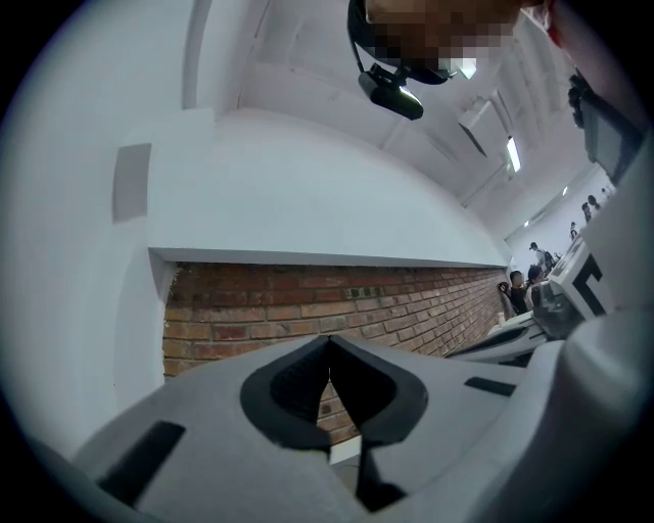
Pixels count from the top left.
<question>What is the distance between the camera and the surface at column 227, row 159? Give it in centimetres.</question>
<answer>57.1 cm</answer>
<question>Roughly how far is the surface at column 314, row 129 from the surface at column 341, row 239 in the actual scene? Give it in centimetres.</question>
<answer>136.3 cm</answer>
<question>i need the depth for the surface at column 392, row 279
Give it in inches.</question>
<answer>31.6 in</answer>
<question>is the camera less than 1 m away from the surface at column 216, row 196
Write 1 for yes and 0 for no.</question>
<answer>1</answer>
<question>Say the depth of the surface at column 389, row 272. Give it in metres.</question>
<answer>0.821 m</answer>
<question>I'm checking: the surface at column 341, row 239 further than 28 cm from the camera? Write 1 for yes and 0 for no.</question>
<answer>1</answer>
